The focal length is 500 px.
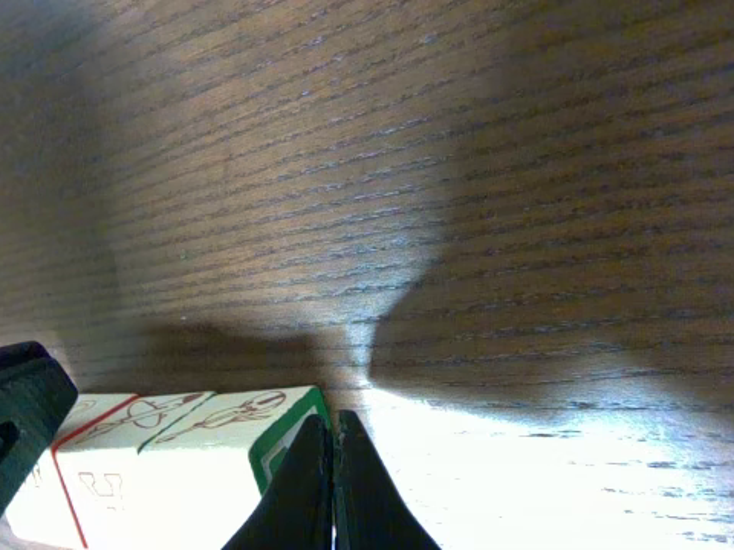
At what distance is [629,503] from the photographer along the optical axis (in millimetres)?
95

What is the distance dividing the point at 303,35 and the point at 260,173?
2.9cm

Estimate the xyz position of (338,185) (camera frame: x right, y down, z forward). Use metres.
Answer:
(-0.006, -0.018, 0.102)

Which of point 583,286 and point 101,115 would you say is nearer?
point 583,286

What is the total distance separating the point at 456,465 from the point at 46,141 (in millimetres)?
133

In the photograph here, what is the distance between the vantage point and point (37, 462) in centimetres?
10.8

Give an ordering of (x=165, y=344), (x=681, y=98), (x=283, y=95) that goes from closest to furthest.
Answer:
(x=681, y=98) → (x=283, y=95) → (x=165, y=344)

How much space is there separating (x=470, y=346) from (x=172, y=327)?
0.077 metres

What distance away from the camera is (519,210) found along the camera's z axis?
0.090 metres

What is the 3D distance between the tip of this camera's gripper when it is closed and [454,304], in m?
0.039

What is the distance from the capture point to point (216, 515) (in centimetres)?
9.4

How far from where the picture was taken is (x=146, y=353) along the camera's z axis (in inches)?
5.23

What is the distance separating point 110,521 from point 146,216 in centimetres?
7.2

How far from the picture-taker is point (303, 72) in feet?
0.320

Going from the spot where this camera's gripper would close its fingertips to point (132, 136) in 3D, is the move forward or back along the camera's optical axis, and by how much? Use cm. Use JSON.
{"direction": "forward", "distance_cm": 2.3}

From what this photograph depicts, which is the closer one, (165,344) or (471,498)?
(471,498)

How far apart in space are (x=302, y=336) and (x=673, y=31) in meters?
0.086

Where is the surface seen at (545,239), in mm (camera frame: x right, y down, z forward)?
(31, -6, 89)

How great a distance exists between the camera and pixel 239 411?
10.7cm

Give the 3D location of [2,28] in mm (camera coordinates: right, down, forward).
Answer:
(-99, -67, 125)

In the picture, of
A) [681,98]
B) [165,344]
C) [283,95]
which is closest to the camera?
[681,98]

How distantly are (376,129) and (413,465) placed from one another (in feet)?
0.234

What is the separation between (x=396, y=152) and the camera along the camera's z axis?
96mm

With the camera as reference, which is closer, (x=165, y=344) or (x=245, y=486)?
(x=245, y=486)

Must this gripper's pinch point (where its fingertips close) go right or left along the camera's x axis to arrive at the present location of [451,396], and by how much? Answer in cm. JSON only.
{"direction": "right", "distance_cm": 2.6}

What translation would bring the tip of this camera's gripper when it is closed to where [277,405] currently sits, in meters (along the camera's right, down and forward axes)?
(-0.011, -0.006, 0.011)

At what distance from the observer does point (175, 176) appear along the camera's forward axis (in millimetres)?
115
